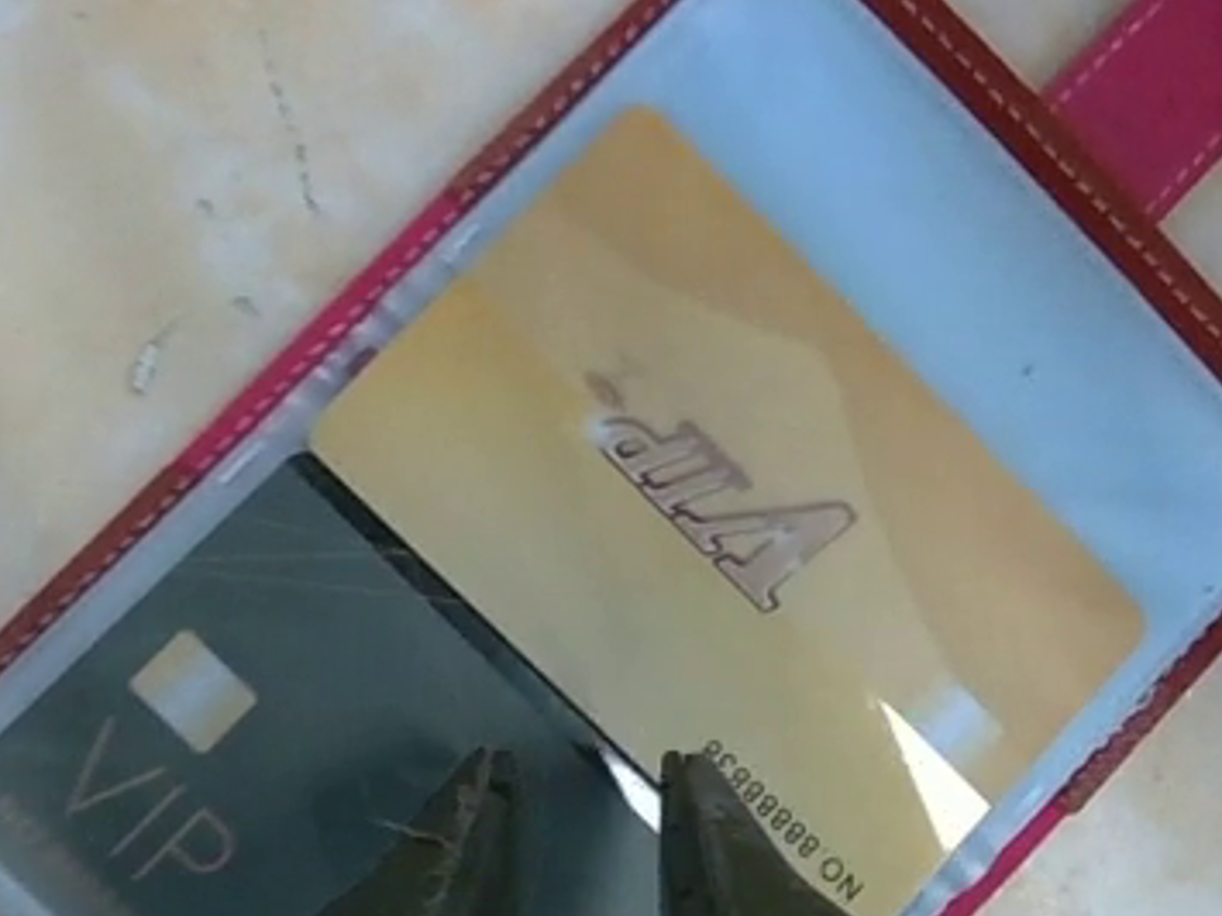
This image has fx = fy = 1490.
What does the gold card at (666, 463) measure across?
5.5 centimetres
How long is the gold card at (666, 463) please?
8.7 centimetres
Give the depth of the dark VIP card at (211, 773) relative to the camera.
16.1 centimetres
